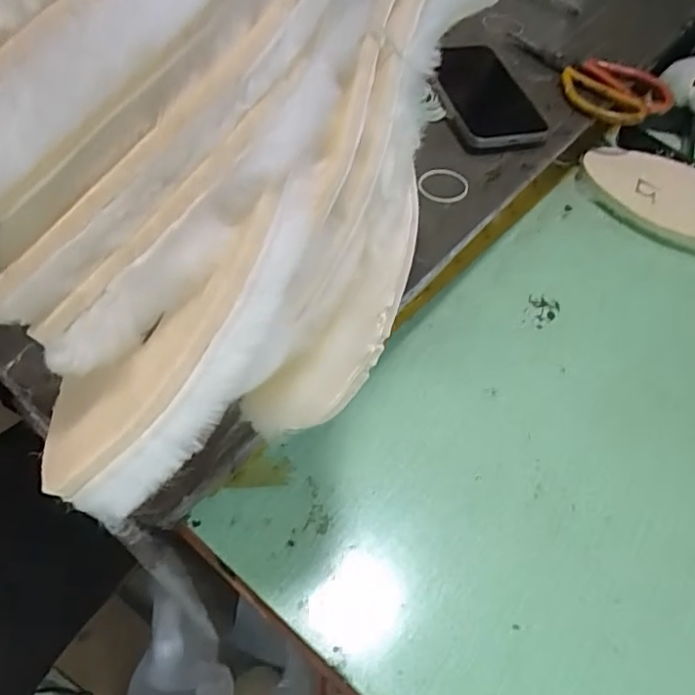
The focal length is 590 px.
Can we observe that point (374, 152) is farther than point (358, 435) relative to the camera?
No

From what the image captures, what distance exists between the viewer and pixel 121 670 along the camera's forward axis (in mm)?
901

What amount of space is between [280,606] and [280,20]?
0.29m

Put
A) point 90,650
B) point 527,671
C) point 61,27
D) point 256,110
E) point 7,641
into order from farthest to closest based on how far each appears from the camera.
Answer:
1. point 90,650
2. point 7,641
3. point 527,671
4. point 256,110
5. point 61,27

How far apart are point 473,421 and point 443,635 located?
0.460ft

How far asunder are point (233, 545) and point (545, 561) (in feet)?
0.62

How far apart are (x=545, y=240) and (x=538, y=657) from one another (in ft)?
1.11

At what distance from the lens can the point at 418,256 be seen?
1.400 ft

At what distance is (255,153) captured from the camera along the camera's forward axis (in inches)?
7.35

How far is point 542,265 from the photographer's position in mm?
504

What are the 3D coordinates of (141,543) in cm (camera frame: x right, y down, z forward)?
(-13.5, 12.9, 38.9)

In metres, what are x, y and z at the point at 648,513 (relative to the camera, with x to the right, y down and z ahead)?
(0.194, 0.107, 0.383)

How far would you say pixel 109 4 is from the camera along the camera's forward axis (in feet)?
0.53

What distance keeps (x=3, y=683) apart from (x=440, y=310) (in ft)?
1.32

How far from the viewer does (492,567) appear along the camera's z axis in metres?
0.35

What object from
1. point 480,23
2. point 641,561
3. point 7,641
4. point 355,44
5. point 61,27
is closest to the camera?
point 61,27

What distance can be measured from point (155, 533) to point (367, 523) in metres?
0.14

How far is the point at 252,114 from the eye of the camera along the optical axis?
184 millimetres

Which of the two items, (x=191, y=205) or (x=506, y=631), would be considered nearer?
(x=191, y=205)

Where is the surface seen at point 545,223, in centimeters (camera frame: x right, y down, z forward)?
(18.0, -11.3, 53.9)

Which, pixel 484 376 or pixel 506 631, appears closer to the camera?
pixel 506 631

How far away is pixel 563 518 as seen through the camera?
1.237 feet

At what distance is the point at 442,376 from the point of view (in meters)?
0.43
